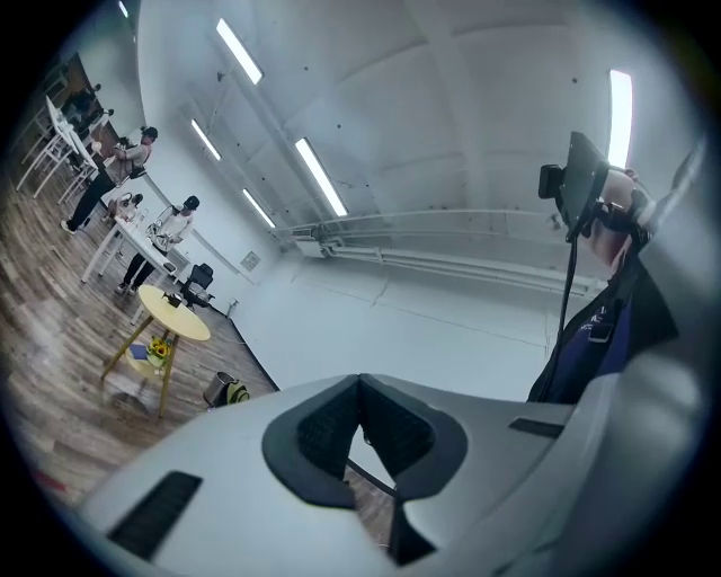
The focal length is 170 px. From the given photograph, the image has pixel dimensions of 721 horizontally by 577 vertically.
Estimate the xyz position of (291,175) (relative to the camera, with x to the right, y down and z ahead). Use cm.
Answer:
(-163.3, -256.9, 337.4)

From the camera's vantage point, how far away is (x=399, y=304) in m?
2.852

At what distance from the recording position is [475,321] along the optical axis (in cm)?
215.7

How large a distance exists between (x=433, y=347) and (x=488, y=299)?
114.3 cm

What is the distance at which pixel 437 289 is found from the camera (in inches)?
107.26

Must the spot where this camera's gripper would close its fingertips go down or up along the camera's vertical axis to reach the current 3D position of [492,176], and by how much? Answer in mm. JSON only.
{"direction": "up", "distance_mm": 1672}

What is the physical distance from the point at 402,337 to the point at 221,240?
5.867 meters

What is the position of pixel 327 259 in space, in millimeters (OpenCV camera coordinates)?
(-942, -715, 4568)

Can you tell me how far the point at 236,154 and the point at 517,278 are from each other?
6328 millimetres

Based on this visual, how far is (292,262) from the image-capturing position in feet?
17.654

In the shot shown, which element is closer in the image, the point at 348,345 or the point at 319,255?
the point at 348,345

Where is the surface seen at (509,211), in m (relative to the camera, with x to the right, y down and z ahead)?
(1.682, -0.848, 1.477)

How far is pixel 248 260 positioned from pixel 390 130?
5583 mm

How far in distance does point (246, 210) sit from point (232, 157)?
1.976 metres

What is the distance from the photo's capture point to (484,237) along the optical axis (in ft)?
8.899

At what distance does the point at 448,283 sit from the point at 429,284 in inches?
12.84

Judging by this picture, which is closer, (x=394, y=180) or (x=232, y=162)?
(x=394, y=180)

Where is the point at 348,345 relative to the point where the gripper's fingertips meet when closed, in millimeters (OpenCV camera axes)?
(-227, 954, 2658)

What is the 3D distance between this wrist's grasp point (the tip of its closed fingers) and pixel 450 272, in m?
2.601

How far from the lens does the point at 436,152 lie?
2.024 meters

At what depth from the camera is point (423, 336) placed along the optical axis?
2373 mm

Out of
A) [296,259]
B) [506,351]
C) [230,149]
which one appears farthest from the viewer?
[296,259]

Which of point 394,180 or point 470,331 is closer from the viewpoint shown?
point 470,331

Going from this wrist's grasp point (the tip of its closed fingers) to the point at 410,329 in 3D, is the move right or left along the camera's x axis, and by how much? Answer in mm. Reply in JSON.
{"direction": "right", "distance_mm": 745}

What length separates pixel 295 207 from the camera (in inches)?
168.01

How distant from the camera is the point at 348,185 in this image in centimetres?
303.5

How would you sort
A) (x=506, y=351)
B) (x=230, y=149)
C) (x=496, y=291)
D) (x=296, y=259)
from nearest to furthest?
(x=506, y=351) → (x=496, y=291) → (x=230, y=149) → (x=296, y=259)
